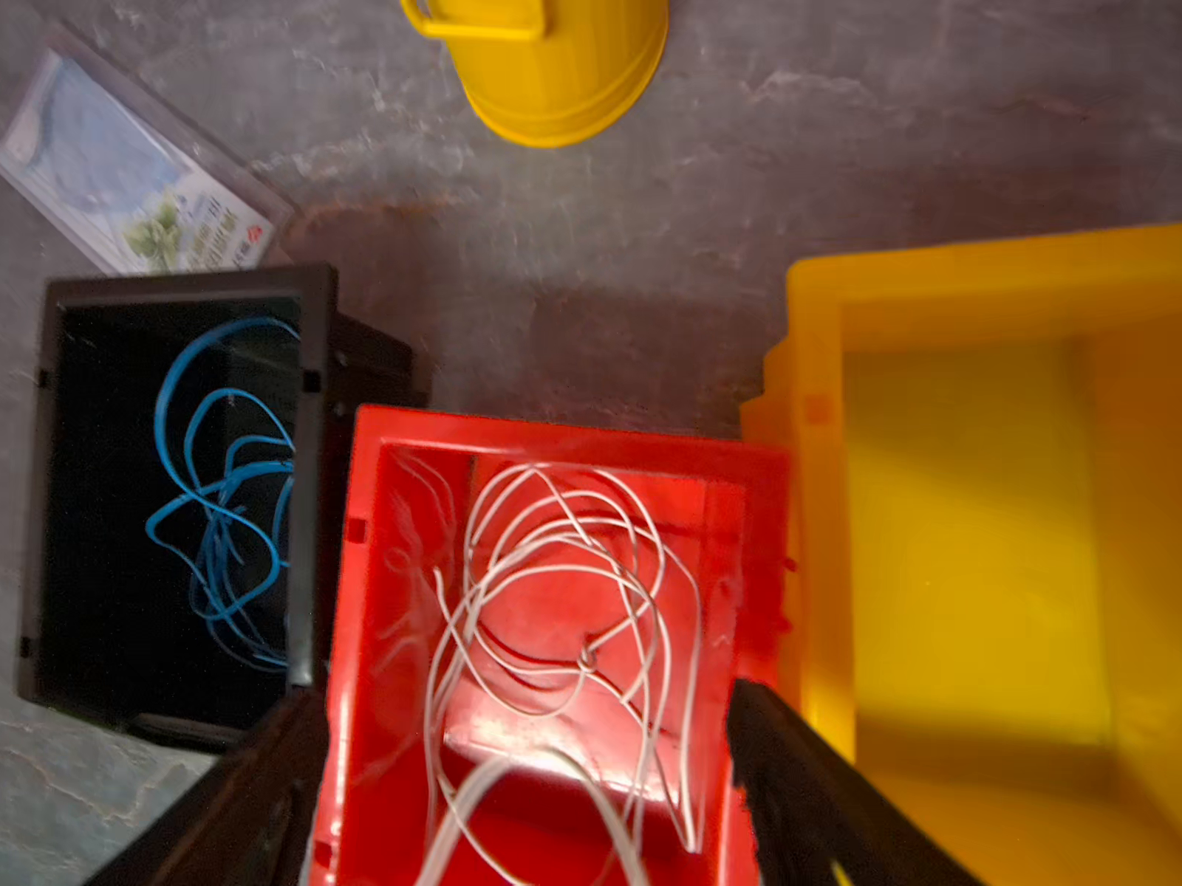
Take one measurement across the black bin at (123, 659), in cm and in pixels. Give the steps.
Actual span: about 17.7 cm
Edge pixels: (205, 749), (237, 272)
Span in the image = sqrt((237 - 205)^2 + (749 - 272)^2) = 478 px
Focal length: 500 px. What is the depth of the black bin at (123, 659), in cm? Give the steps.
Distance = focal length * actual span / span in the image = 500 * 17.7 / 478 = 18.5 cm
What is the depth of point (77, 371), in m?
0.186
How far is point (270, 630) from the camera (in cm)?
23.6
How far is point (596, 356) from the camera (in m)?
0.211
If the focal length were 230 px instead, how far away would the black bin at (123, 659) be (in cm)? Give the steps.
Distance = focal length * actual span / span in the image = 230 * 17.7 / 478 = 8.5 cm
